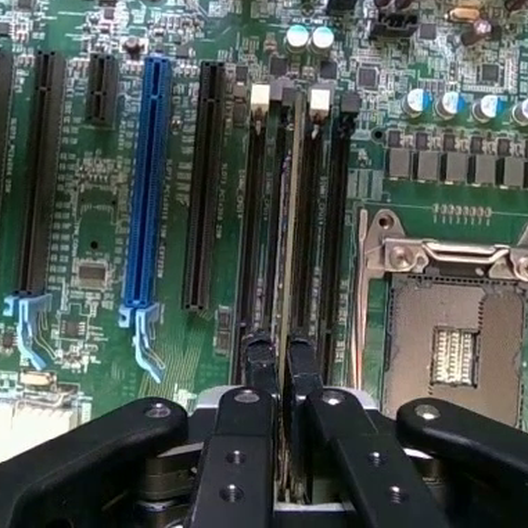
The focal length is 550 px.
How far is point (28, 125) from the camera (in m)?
0.199
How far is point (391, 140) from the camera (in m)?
0.203
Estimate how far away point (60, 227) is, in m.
0.205
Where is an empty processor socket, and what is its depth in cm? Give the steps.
Location: (456, 336)
Edges: (391, 344), (519, 353)
Size in the image = √((519 − 391)² + (353 − 344)²) = 128 px
True size ≈ 4.7 cm
Depth = focal length × true size / size in the image = 550 × 4.7 / 128 = 20.2 cm
